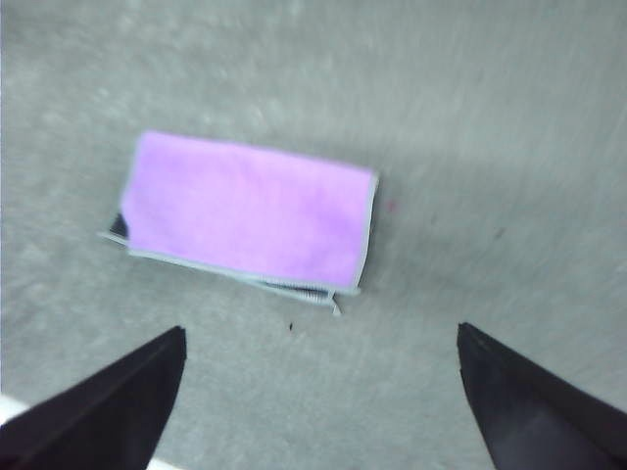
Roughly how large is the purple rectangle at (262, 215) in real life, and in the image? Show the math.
True size ~ 22.7 cm
Opposite edges: (129, 176), (369, 247)
Apparent size = sqrt((369 - 129)**2 + (247 - 176)**2) = 250 px
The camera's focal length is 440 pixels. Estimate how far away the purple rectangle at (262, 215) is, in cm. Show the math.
Depth = focal length * true size / apparent size = 440 * 22.7 / 250 = 40.0 cm
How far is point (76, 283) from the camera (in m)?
0.405
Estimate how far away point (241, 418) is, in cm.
34.8
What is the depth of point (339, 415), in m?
0.337
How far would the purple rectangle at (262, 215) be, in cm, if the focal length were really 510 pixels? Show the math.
Depth = focal length * true size / apparent size = 510 * 22.7 / 250 = 46.3 cm
